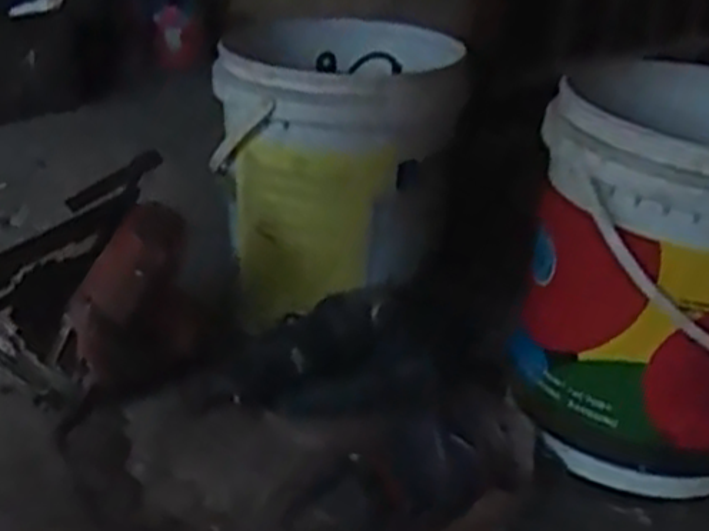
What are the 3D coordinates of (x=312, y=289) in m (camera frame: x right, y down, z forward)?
(-0.051, 0.028, 1.254)

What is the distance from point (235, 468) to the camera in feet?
3.484

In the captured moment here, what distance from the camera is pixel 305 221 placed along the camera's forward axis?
1235 millimetres

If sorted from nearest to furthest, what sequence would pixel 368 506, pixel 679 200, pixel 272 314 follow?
1. pixel 679 200
2. pixel 368 506
3. pixel 272 314

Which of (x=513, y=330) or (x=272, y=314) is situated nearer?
(x=513, y=330)

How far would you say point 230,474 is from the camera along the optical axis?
105.7 centimetres

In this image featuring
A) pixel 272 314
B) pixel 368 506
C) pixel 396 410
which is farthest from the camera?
pixel 272 314

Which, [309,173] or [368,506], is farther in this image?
[309,173]

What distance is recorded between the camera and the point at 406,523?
99.0cm

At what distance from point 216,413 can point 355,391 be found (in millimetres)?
158

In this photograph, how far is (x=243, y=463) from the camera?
3.488 ft

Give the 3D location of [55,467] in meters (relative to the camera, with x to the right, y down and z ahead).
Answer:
(-0.293, 0.198, 0.999)

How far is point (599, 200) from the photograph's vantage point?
95.9 centimetres

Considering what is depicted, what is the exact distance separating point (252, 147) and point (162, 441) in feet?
1.158

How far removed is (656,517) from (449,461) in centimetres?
22.9

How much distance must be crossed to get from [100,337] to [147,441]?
0.126m

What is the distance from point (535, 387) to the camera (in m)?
1.063

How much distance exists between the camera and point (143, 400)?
116.0cm

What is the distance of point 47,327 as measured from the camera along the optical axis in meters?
1.200

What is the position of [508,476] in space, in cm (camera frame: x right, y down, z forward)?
(15.6, 21.4, 106.7)

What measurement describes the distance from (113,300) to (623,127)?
543 mm

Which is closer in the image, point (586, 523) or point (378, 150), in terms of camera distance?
point (586, 523)

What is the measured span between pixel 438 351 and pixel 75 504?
0.428 meters
